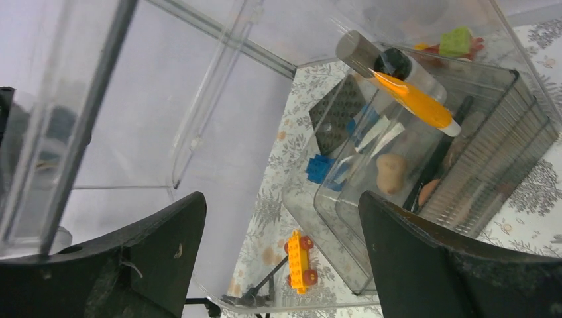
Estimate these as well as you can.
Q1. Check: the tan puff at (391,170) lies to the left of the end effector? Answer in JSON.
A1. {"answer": false}

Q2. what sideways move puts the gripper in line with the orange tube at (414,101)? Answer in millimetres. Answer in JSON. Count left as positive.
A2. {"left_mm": -112}

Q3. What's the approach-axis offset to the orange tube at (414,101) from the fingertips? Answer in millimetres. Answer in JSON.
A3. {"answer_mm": 114}

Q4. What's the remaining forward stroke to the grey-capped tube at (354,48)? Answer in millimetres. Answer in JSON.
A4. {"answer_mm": 180}

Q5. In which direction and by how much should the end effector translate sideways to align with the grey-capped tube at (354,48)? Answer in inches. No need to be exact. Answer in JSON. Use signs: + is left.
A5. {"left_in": -3}

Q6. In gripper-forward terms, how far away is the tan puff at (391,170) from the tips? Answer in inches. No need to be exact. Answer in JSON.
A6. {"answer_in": 6}

